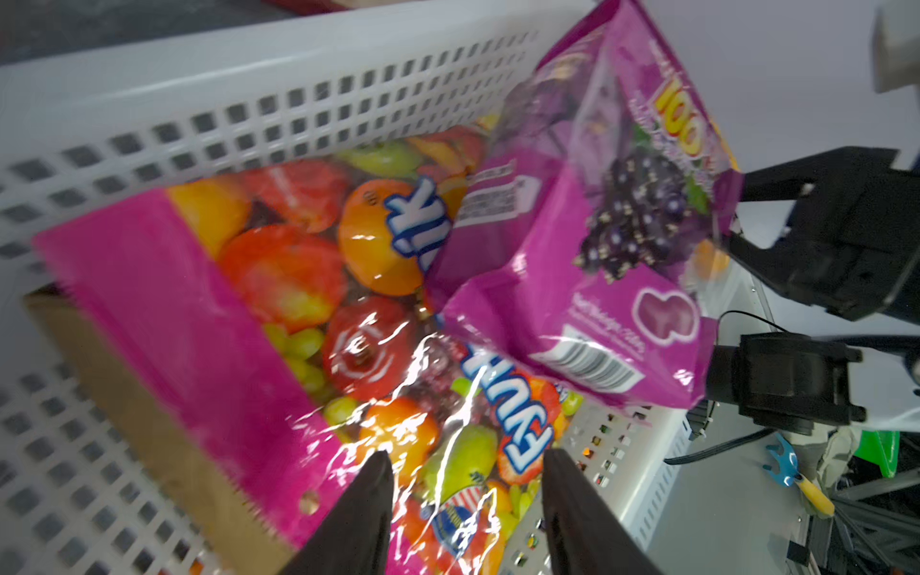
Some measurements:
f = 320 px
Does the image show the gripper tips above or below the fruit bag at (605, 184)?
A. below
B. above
A.
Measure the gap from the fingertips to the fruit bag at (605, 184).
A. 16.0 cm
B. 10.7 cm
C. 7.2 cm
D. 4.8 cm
B.
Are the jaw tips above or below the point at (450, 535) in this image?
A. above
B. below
A.
